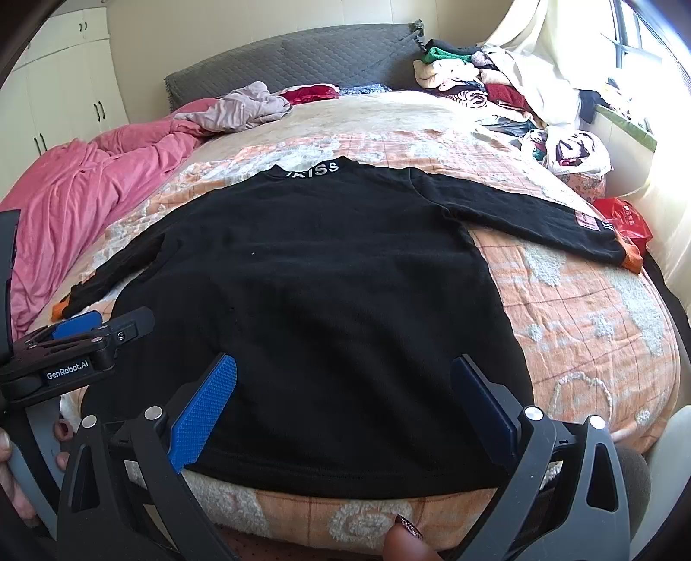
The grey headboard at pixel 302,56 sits 56.6 inches from the camera.
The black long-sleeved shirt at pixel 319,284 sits 9.0 inches from the camera.
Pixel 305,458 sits 5.9 inches from the camera.
